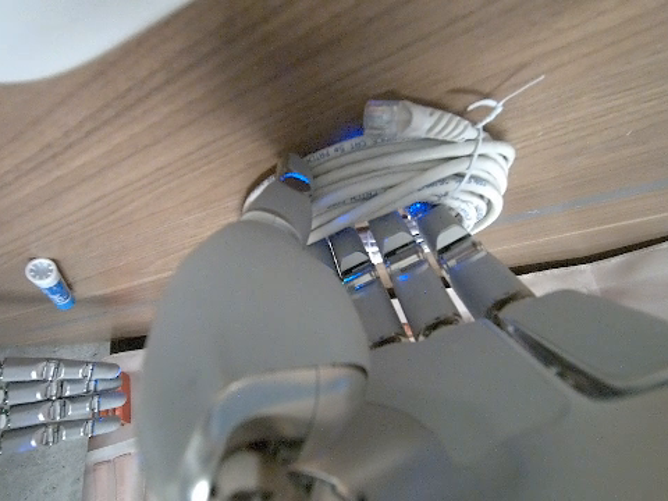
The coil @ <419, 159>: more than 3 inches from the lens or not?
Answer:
Yes.
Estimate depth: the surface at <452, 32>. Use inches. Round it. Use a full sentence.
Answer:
Measured from the camera, the surface at <452, 32> is 4 inches away.
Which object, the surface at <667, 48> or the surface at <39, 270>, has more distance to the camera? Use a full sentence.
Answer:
Between the surface at <667, 48> and the surface at <39, 270>, the more distant from the lens is the surface at <39, 270>.
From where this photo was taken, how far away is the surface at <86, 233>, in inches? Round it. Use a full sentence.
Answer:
The picture puts the surface at <86, 233> at a depth of 8 inches.
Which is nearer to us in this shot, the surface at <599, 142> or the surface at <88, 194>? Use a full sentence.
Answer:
Of the two, the surface at <599, 142> and the surface at <88, 194>, the one nearest the camera is the surface at <88, 194>.
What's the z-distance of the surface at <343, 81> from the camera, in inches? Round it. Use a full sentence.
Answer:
The distance from the camera to the surface at <343, 81> is 5 inches.
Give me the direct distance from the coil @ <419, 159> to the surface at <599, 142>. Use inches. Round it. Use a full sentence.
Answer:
Measured in 3D, the distance from the coil @ <419, 159> to the surface at <599, 142> is 5 inches.
